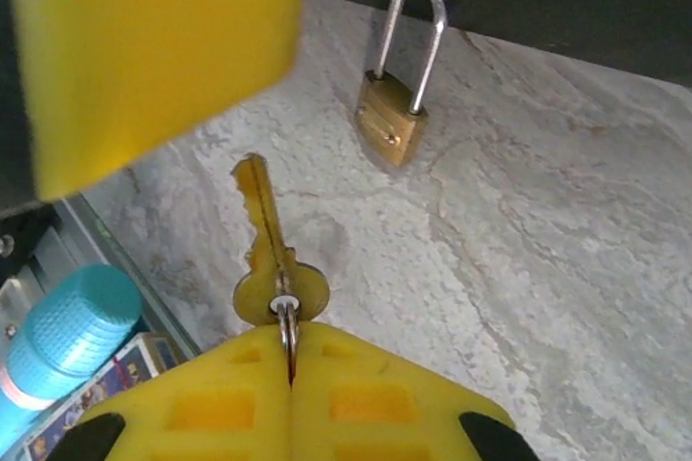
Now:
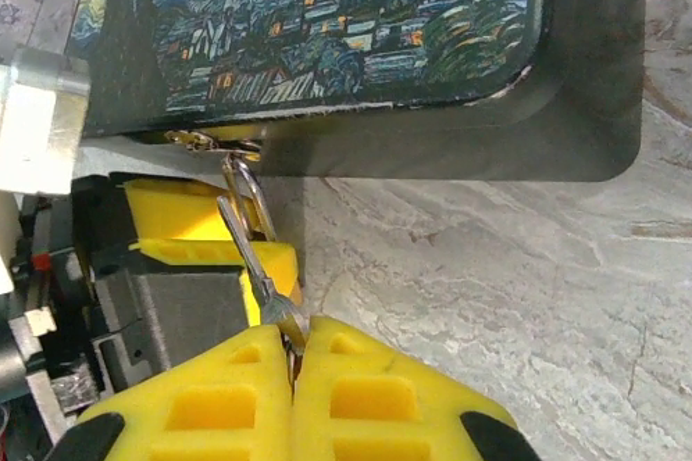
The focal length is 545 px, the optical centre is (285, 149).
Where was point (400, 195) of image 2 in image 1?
[567, 76]
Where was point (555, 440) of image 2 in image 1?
[690, 357]
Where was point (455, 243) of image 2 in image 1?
[625, 144]
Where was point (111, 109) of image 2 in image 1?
out of view
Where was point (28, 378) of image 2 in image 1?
moved
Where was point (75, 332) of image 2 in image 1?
moved
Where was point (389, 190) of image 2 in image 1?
[553, 67]
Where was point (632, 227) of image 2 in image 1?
out of view
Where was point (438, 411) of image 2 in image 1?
on the gripper
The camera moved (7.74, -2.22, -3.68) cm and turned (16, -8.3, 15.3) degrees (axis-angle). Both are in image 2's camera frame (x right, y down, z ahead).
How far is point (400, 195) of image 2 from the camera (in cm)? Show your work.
Same point in image 1: (567, 76)
Lens distortion: small
Corrected for the turn = (567, 76) rotated by (-16, 8.3, -15.3) degrees = (657, 139)
Parallax in x = 657 - 400 = 257 px
Pixels from centre = 657 - 285 = 372 px
Depth = (focal length * move right - pixels from centre * move ahead) / parallax = (545 * 7.74 - 372 * (-3.68)) / 257 = (4218.3 - (-1368.96)) / 257 = 5587.26 / 257 = 21.7 cm
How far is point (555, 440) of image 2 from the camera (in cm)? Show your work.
Same point in image 1: (690, 357)
Lens distortion: small
Corrected for the turn = (690, 357) rotated by (-16, 8.3, -15.3) degrees = (984, 433)
Parallax in x = 984 - 555 = 429 px
Pixels from centre = 984 - 285 = 699 px
Depth = (focal length * move right - pixels from centre * move ahead) / parallax = (545 * 7.74 - 699 * (-3.68)) / 429 = (4218.3 - (-2572.32)) / 429 = 6790.62 / 429 = 15.8 cm
